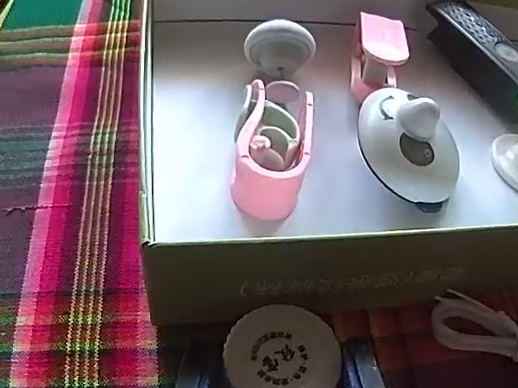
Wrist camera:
What does the pink clip at pixel (274, 134) measure across? Give it in cm. Tell me briefly.
roughly 2.1 centimeters

Of the black remote at pixel (470, 41) and the pink clip at pixel (274, 134), which is a longer way from the camera? Tell me briefly.
the black remote

Could you estimate how far the green box at pixel (355, 246) is from the camera? Give it in cm. Tell me briefly.
Around 11.3 centimeters.

